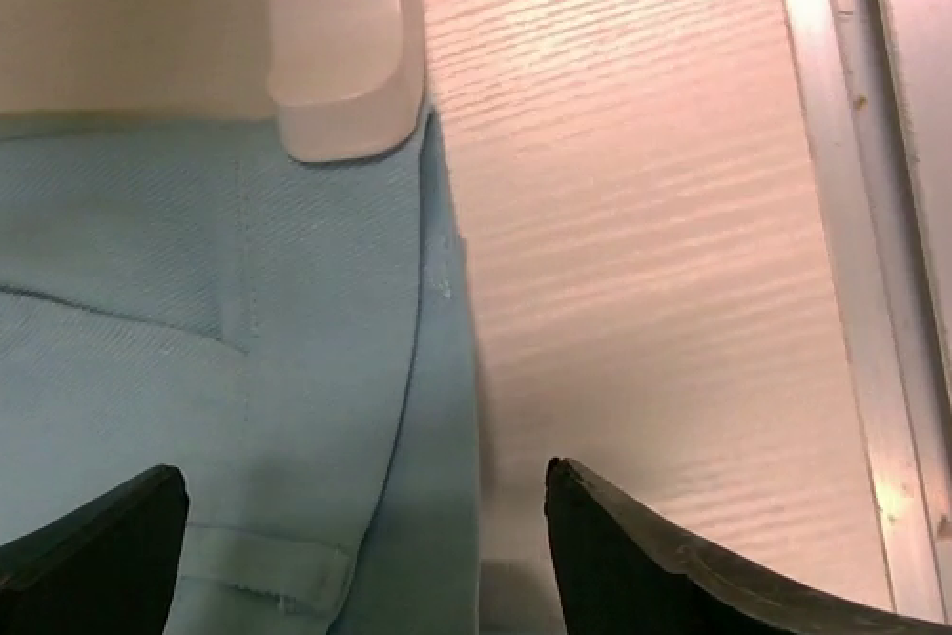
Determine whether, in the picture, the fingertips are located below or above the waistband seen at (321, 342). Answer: below
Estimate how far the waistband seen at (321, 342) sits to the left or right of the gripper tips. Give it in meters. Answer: left by 0.012 m
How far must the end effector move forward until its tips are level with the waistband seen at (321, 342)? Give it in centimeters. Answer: approx. 4.5 cm
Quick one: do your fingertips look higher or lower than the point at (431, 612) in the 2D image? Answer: higher
